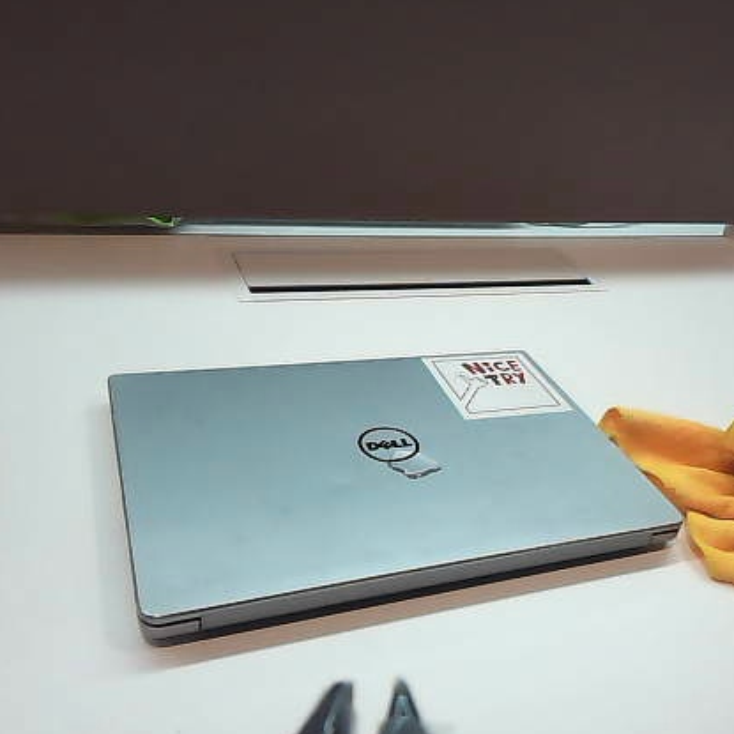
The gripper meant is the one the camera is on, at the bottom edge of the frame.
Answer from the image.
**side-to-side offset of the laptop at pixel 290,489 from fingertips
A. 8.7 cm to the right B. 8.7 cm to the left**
B

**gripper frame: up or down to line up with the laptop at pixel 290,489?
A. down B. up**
A

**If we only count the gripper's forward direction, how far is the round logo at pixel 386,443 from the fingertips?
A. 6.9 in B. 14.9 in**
B

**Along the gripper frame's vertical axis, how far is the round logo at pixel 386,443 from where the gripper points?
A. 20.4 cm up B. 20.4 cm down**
B

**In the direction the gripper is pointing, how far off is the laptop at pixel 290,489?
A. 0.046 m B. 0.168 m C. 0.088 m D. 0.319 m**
D

